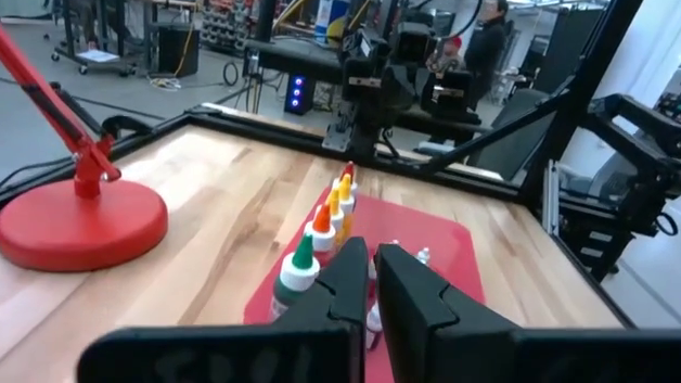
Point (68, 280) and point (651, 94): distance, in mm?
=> 4180 mm
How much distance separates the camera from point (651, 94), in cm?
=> 306.7 cm
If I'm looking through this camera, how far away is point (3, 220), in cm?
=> 32.5 cm
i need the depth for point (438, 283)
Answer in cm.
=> 7.4 cm
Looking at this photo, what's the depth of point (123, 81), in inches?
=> 152.9 in
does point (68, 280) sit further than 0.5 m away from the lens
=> No
